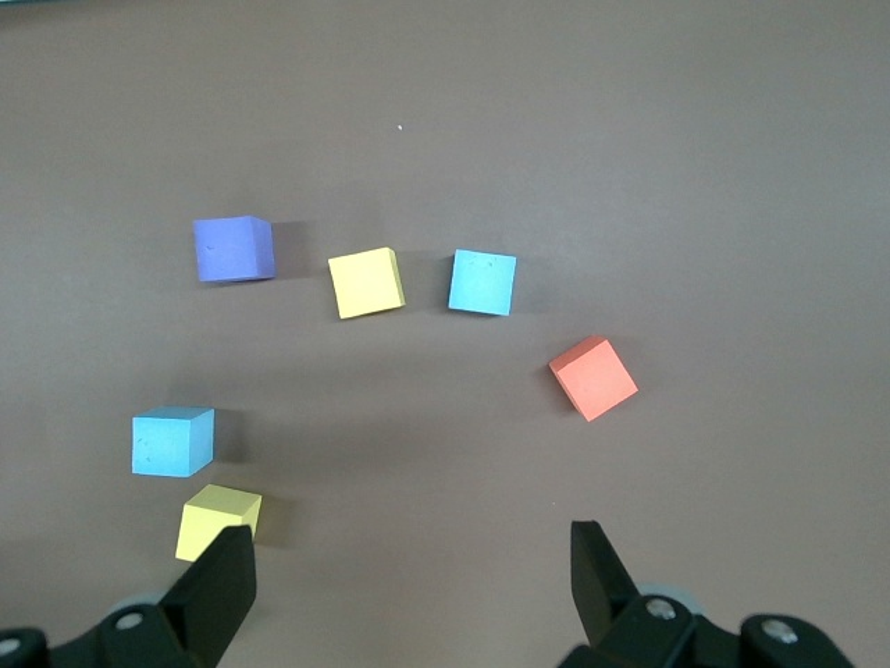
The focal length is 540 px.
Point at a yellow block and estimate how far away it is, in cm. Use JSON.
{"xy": [366, 277], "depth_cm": 53.4}
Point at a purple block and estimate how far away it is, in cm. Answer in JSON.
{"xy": [232, 247], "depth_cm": 52.9}
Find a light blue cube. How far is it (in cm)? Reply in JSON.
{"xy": [171, 434], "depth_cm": 54.6}
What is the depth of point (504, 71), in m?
0.57
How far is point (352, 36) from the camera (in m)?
0.57
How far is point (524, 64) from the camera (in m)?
0.57
